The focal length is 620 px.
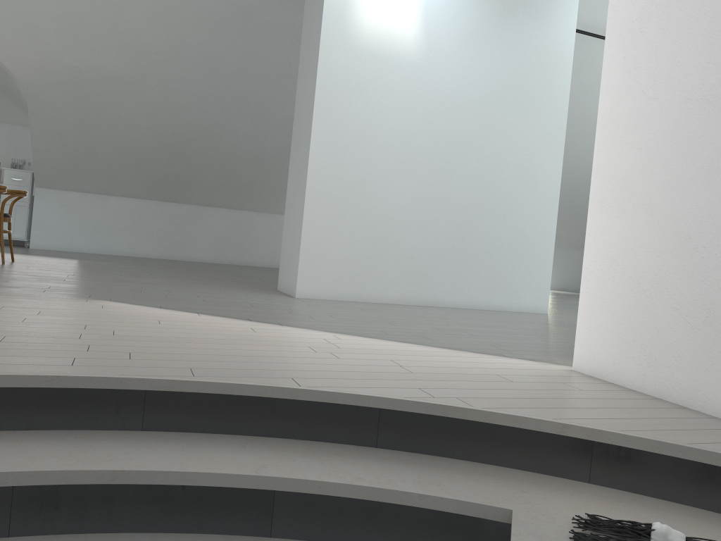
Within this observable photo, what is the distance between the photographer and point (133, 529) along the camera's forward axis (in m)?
1.72

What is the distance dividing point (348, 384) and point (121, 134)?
7.43 m

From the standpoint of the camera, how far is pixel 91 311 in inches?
136

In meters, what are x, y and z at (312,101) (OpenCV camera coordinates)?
(-0.42, -1.31, 5.47)

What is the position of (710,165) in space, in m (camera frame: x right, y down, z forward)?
(1.35, -0.33, 2.41)

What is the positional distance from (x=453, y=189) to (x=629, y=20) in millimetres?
3104

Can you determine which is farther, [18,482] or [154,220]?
[154,220]

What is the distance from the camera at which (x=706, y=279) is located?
7.82ft

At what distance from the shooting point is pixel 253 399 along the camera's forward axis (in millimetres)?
2100

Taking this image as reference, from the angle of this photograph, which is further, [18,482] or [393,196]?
[393,196]

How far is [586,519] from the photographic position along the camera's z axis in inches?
63.3

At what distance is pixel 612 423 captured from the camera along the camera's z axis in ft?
6.70

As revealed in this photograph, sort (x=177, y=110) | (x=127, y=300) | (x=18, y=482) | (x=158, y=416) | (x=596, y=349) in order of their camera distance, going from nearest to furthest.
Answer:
1. (x=18, y=482)
2. (x=158, y=416)
3. (x=596, y=349)
4. (x=127, y=300)
5. (x=177, y=110)

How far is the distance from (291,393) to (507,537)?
2.66 ft

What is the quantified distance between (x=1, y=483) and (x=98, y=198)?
862 cm

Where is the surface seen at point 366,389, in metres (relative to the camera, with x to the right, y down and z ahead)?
(0.02, 0.48, 2.18)

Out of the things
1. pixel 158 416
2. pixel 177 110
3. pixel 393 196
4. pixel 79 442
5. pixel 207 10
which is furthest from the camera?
pixel 177 110

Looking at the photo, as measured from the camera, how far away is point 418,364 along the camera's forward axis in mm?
2777

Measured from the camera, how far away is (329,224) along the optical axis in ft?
18.1

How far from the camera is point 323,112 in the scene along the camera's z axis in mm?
5458

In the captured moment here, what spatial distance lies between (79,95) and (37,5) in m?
1.30

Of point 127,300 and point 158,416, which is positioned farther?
point 127,300

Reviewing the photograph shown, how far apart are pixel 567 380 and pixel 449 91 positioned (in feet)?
12.3
